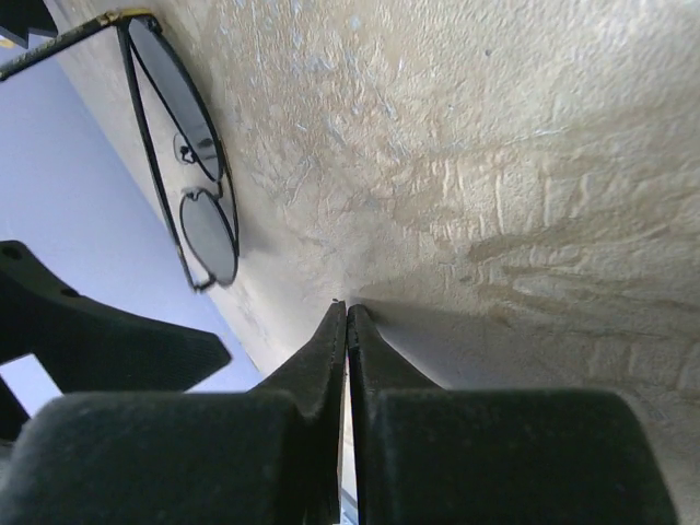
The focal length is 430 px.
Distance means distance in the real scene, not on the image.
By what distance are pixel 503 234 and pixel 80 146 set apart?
446 mm

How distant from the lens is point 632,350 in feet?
0.23

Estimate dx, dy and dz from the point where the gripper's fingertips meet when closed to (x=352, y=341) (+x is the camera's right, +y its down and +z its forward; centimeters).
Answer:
(0.0, 0.3, -3.7)

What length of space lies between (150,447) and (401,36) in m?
0.07

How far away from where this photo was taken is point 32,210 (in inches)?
15.26

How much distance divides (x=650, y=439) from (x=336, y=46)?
94mm

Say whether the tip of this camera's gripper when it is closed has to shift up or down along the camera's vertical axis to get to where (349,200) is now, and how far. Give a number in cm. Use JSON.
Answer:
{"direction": "up", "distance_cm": 3.3}

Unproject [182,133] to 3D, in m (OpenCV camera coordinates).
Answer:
(-0.076, -0.059, 0.186)

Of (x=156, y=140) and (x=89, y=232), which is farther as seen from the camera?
(x=89, y=232)

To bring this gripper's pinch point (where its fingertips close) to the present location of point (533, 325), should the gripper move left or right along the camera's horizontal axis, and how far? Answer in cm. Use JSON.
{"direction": "right", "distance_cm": 3.6}

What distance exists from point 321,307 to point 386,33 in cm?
12.4

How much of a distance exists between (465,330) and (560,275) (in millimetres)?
36

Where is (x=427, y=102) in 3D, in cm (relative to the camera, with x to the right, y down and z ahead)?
(1.2, -2.8, 7.3)

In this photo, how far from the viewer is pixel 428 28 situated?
6.5 centimetres

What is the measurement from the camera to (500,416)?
3.3 cm

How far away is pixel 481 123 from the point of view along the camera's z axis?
0.220 ft

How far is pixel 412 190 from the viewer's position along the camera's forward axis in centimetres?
9.0

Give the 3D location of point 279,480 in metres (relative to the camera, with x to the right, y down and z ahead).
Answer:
(-0.006, 0.016, 0.032)

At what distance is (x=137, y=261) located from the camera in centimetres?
43.1

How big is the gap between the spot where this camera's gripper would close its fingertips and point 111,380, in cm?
10.7

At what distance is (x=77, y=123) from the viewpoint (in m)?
0.40

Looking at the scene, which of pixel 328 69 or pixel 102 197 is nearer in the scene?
pixel 328 69

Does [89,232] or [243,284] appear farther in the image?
[89,232]

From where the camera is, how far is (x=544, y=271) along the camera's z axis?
0.07 meters

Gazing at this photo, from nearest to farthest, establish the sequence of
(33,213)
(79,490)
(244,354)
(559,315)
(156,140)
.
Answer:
1. (79,490)
2. (559,315)
3. (156,140)
4. (33,213)
5. (244,354)

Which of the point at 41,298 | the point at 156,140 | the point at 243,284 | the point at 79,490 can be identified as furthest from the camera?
the point at 243,284

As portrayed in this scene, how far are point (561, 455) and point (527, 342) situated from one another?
6.0cm
